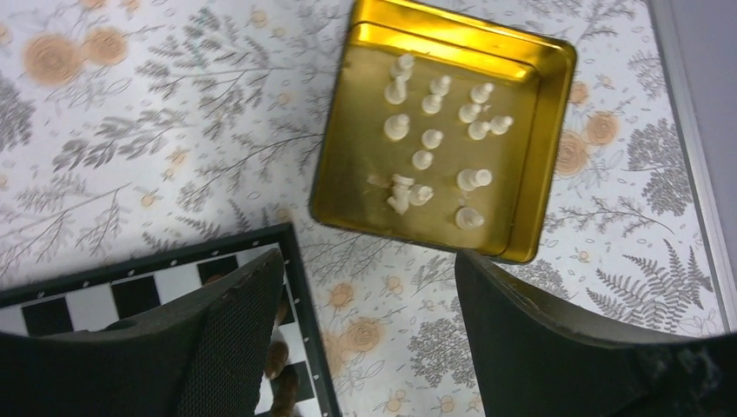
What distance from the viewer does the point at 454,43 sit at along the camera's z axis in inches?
11.74

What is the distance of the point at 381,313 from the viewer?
1.044 ft

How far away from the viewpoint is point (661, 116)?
13.45 inches

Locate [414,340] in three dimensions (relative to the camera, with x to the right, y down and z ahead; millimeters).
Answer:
(37, 110, 322)

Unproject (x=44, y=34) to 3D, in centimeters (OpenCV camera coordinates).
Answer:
(-25.2, -13.7, 28.6)

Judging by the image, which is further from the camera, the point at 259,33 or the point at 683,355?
the point at 259,33

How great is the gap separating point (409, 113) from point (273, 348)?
0.710ft

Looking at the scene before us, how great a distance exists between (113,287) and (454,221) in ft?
0.890

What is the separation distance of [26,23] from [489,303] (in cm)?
38.6

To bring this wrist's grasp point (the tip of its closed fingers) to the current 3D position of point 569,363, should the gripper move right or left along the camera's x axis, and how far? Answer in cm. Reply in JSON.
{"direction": "right", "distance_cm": 3.5}

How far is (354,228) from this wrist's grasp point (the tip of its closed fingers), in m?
0.154

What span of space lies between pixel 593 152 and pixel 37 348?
1.257 ft

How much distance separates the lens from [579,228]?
0.336m

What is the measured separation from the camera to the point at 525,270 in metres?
0.331

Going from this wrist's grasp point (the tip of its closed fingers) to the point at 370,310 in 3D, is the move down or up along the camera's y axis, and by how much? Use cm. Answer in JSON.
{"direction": "down", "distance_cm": 6.4}

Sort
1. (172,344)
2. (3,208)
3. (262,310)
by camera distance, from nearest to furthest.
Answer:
1. (172,344)
2. (262,310)
3. (3,208)

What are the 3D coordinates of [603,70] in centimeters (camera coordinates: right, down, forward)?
(20.8, -12.8, 33.5)

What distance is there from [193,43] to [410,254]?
24.6cm

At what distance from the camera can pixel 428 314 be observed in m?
0.323

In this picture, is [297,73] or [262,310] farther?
[297,73]

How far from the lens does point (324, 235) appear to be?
31.2 cm

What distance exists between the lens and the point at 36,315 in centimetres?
27.4

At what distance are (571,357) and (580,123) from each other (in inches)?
12.87

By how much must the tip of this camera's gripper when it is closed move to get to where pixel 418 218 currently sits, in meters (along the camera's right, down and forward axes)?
(0.040, -0.014, 0.166)

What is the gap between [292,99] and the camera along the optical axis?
307 millimetres

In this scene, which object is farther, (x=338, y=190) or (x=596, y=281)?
(x=596, y=281)

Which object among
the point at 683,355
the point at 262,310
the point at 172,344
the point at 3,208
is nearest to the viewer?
the point at 683,355
